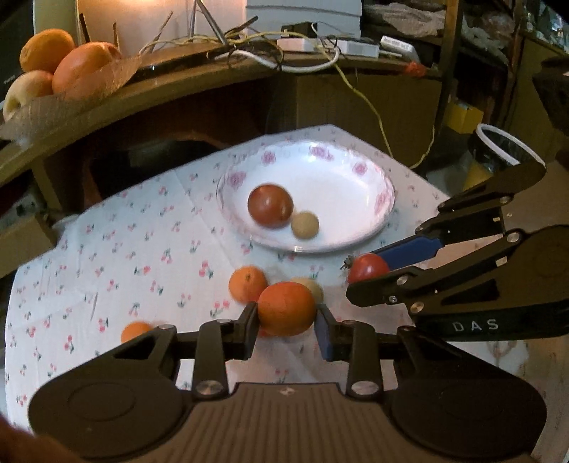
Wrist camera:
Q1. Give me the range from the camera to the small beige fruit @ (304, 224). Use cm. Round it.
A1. 23 cm.

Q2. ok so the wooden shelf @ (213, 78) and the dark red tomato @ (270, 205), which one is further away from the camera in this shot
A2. The wooden shelf.

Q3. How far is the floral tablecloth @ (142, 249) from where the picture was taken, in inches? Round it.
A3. 10 in.

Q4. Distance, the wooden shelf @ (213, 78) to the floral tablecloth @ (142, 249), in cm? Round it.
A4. 23 cm.

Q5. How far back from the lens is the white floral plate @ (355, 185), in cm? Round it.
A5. 29 cm.

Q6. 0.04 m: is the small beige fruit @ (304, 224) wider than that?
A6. No.

